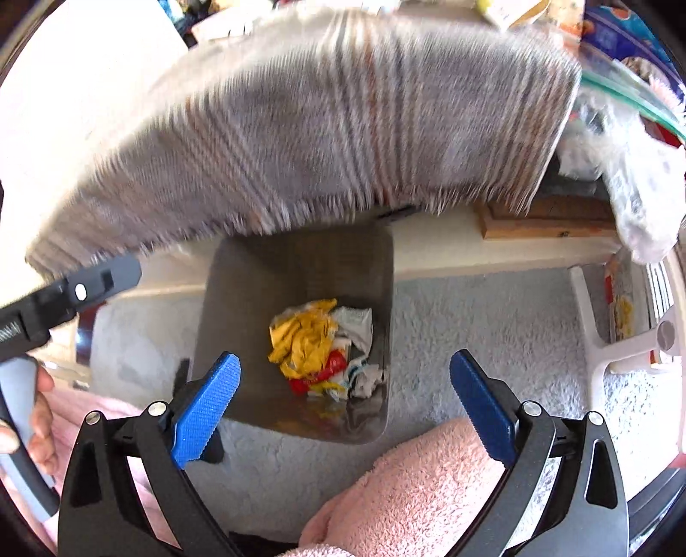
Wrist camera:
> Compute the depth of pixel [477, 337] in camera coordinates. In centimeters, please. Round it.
Maybe 39 centimeters.
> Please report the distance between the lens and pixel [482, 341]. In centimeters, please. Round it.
The camera is 38 centimeters from pixel [482, 341].
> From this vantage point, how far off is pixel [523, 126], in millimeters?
It's 129 millimeters away.
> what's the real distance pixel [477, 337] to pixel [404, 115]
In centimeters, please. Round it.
Close to 37 centimeters.
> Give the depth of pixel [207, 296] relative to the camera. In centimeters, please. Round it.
Pixel [207, 296] sits about 25 centimeters away.
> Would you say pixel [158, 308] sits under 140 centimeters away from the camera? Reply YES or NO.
YES
